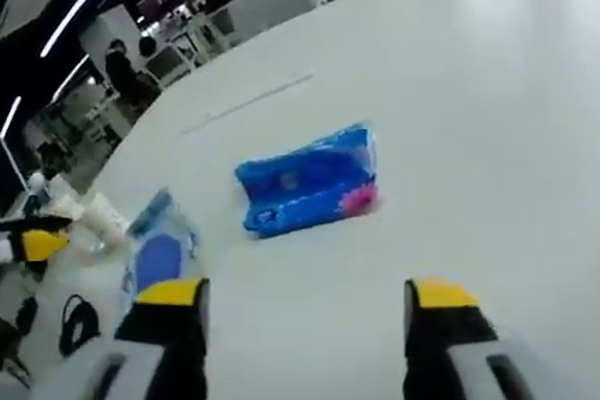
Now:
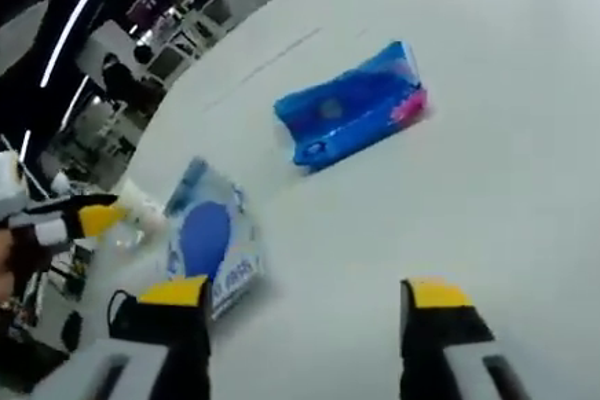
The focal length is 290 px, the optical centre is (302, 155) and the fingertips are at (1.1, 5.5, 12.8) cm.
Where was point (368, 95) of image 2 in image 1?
[325, 174]
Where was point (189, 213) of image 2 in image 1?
[147, 241]
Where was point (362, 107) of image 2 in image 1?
[317, 185]
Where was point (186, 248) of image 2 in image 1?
[140, 273]
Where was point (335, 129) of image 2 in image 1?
[288, 201]
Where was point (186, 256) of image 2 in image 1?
[139, 281]
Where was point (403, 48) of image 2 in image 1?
[367, 138]
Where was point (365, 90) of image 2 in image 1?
[324, 167]
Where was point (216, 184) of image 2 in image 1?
[176, 221]
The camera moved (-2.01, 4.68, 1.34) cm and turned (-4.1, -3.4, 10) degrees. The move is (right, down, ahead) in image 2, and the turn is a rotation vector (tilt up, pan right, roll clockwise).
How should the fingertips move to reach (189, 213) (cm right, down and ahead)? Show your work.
Match in image 1: (147, 241)
Lens distortion: too large to triangulate
Depth by eye ≈ 33.1 cm
Right of the camera ≈ -13.9 cm
Down from the camera ≈ 7.1 cm
From the fingertips = (right, down, depth) - fingertips = (-13.9, 7.1, 33.1) - (1.1, 5.5, 12.8) = (-15.0, 1.6, 20.3) cm
Between the fingers? no
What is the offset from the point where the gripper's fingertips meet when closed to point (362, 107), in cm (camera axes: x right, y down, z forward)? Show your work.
Match in image 1: (317, 185)
Lens distortion: small
With the camera's turn undone = (317, 185) rotated by (4.1, 3.4, -10) degrees = (337, 160)
Disparity in y = 160 - 107 = 53 px
Pixels from centre = 160 - 155 = 5 px
Depth = (focal length · move down - pixels from centre · move ahead) / disparity = (290 · 4.68 - 5 · 1.34) / 53 = (1357.2 - 6.7) / 53 = 1350.5 / 53 = 25.5 cm
Right of the camera = (x - centre x) · depth / focal length = (362 - 302) · 25.5 / 290 = 5.3 cm
Down from the camera = (y - centre y) · depth / focal length = (107 - 155) · 25.5 / 290 = -4.2 cm
From the fingertips = (right, down, depth) - fingertips = (5.3, -4.2, 25.5) - (1.1, 5.5, 12.8) = (4.2, -9.7, 12.7) cm
Between the fingers? no
